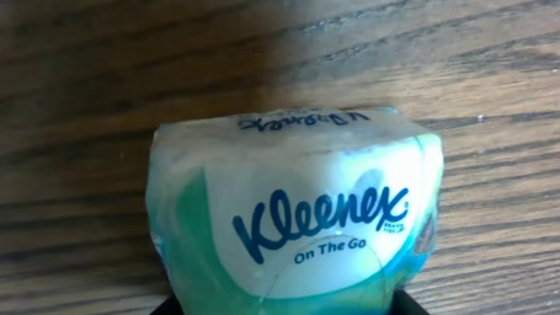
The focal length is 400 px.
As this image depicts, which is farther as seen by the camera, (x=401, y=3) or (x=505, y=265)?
(x=505, y=265)

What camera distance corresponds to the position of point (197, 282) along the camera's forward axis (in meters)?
0.07

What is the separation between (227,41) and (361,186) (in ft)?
0.13

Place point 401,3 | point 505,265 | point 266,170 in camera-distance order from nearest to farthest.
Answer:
point 266,170 < point 401,3 < point 505,265

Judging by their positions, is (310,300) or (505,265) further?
(505,265)

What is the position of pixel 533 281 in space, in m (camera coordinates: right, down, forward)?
(0.073, 0.036, 0.114)

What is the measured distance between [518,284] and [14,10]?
0.459 feet

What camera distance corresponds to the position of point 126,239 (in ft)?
0.30

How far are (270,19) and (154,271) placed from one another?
65 millimetres

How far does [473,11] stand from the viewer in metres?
0.09

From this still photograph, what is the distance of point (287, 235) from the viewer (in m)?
0.06

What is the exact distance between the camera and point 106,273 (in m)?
0.10

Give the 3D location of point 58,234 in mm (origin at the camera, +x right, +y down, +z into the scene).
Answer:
(-51, 18, 90)

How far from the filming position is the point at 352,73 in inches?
3.40

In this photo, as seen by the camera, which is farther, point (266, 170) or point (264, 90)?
point (264, 90)

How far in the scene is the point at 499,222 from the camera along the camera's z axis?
105mm

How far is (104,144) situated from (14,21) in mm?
28

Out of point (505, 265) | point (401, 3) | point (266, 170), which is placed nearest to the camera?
point (266, 170)

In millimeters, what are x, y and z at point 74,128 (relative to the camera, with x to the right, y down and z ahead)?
(-43, -6, 83)

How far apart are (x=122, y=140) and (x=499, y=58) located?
0.08 metres

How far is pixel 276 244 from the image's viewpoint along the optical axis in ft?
0.21

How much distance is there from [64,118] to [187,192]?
0.04m

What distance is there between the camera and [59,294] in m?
0.10
